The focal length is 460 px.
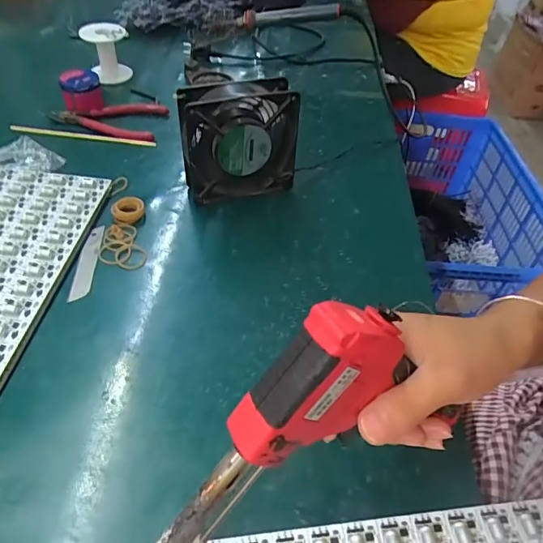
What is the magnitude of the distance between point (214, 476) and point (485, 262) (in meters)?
1.13

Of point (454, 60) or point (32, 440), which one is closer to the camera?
point (32, 440)

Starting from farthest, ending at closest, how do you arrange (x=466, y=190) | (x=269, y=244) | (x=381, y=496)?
(x=466, y=190)
(x=269, y=244)
(x=381, y=496)

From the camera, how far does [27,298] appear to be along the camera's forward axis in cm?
39.6

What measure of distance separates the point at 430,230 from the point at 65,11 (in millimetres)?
1196

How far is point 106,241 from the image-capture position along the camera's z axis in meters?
0.47

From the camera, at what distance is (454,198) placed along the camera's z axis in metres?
1.42

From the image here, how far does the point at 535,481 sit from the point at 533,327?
165 mm

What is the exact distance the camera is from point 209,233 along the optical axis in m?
0.49

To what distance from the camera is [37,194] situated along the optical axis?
489 millimetres

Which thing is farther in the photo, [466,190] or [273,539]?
[466,190]

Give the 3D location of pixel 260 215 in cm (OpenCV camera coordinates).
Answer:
(-1.2, -6.2, 51.1)

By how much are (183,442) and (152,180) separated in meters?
0.32

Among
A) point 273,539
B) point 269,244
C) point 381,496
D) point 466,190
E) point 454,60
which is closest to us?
point 273,539

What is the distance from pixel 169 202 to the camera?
511 mm

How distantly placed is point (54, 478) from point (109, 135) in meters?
0.42

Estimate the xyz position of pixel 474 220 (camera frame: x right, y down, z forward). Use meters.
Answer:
(0.598, -0.152, 1.344)

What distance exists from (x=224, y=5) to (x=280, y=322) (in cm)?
68.0

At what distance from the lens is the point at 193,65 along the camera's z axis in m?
0.72

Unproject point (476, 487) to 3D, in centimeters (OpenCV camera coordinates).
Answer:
(16.9, 17.8, 37.6)

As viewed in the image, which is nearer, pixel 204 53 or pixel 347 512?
pixel 347 512

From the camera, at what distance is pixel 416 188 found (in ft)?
4.84

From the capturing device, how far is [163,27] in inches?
32.29
